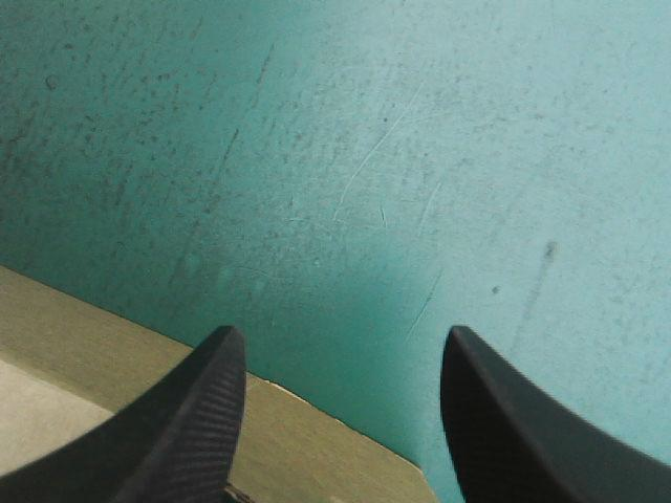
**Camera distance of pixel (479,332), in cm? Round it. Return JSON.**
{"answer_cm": 29}

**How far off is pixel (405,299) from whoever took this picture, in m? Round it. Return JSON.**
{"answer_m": 0.30}

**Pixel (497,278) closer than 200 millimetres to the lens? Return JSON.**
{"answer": false}

